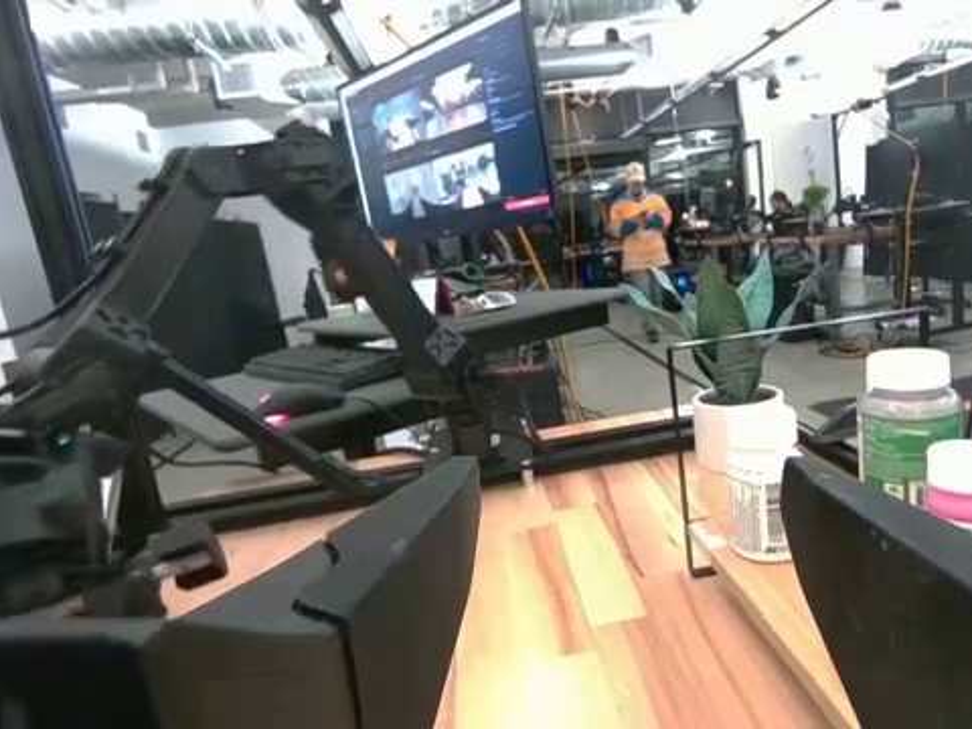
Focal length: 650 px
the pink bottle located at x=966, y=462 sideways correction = Right by 19.8 cm.
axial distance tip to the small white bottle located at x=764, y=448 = 26.7 cm.
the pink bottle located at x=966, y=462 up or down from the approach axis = Down.
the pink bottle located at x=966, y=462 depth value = 34.7 cm.
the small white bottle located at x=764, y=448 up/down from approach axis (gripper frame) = Down by 13.4 cm.
